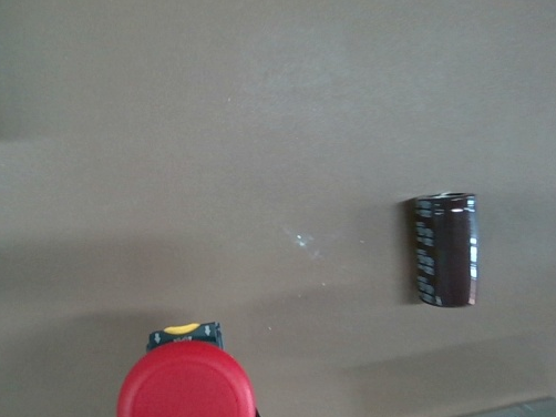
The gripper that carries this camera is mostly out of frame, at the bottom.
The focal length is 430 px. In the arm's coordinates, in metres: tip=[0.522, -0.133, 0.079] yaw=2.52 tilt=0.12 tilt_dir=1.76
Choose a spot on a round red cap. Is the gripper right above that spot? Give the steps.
Round red cap: pixel (186, 410)
Where the gripper would land: (191, 334)
Error right in the picture: about -0.002 m
Error up in the picture: about 0.025 m (measured in the arm's xy plane; from this camera angle, the point appears below the landing spot)
Picture right, in the arm's axes = (cos(yaw), sin(yaw)) = (cos(2.52), sin(2.52)) = (-0.813, 0.582)
Picture up, in the arm's axes = (-sin(yaw), cos(yaw)) = (-0.582, -0.813)
Move = error right * picture right + error up * picture up = -0.002 * (-0.813, 0.582) + 0.025 * (-0.582, -0.813) = (-0.013, -0.021) m
Target = tip + move = (0.522, -0.133) + (-0.013, -0.021) = (0.509, -0.154) m
Length of the move = sqrt((-0.013)^2 + (-0.021)^2) = 0.025 m
Lined up (within 0.02 m)? 0.025 >= 0.02, so no
